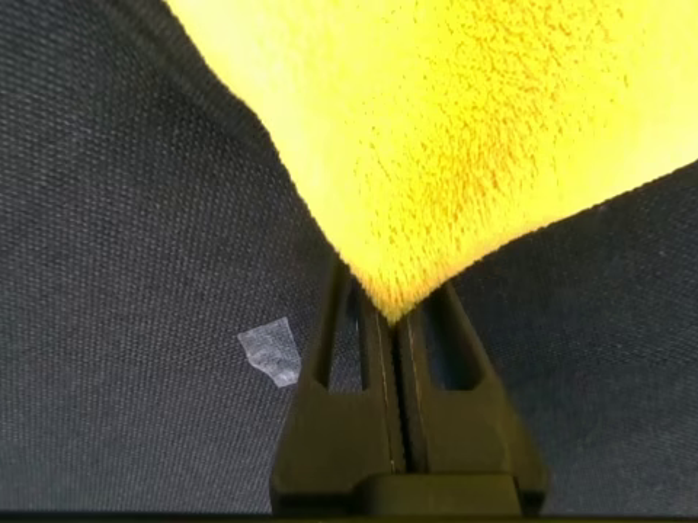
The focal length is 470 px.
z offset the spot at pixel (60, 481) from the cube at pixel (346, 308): no cube in this image
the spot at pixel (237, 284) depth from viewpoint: 13.9cm
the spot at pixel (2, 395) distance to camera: 15.9cm
